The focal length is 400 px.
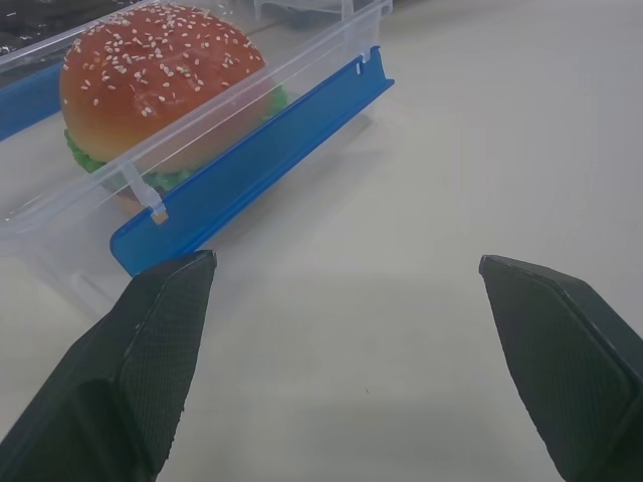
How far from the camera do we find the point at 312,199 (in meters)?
0.204

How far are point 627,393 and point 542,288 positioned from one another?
0.023m

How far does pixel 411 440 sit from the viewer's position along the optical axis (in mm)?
118

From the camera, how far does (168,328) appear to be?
0.071 metres

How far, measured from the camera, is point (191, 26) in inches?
6.76

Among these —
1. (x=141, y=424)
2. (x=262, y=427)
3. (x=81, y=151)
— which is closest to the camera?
(x=141, y=424)

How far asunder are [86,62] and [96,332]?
0.144 m

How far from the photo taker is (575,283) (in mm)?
74

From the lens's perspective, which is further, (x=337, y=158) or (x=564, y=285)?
(x=337, y=158)

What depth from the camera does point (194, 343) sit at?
0.275ft

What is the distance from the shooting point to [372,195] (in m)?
0.200

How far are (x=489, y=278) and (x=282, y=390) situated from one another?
79mm

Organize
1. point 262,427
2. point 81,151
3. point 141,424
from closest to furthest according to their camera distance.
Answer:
point 141,424
point 262,427
point 81,151

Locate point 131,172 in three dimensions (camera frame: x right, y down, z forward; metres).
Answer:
(-0.061, -0.022, 0.125)

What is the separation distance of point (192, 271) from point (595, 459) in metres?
0.080

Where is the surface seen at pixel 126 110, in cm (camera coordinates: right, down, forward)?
(-7.7, -5.2, 15.6)

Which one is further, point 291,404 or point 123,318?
point 291,404

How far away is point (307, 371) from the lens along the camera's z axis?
5.52 inches

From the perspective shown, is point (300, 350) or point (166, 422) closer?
point (166, 422)

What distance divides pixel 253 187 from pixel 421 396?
0.096 meters

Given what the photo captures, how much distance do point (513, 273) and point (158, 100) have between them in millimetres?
143

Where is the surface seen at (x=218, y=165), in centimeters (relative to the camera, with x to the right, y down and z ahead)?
(-3.7, -2.8, 14.3)

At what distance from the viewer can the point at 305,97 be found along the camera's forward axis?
0.167 meters
